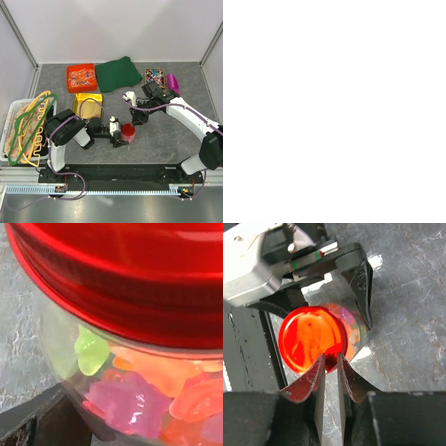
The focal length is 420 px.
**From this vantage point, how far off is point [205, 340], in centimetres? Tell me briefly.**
Seen from the camera, point [205, 340] lies at a depth of 5.0 centimeters.

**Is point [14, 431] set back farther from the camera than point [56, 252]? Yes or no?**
yes

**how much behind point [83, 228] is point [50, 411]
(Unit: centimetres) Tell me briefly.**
The extra depth of point [50, 411] over point [83, 228] is 5.8 centimeters.

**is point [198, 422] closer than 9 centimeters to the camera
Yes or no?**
yes

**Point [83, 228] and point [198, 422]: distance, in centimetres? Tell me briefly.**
Point [83, 228] and point [198, 422] are 4.1 centimeters apart.

